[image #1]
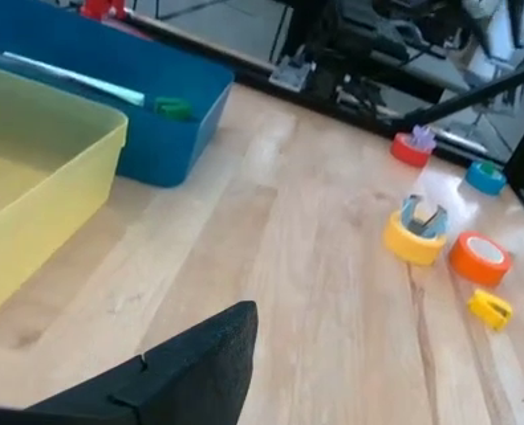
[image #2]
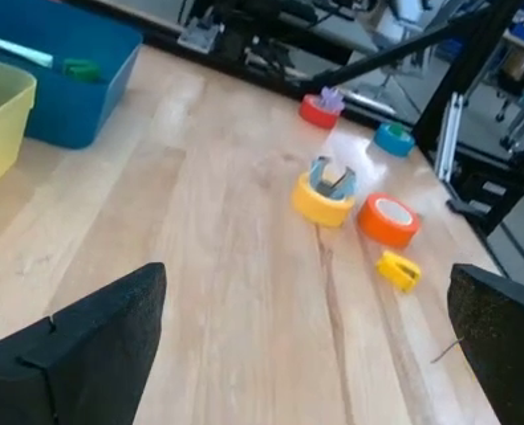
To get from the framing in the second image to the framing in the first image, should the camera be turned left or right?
left

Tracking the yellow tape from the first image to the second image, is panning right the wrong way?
yes

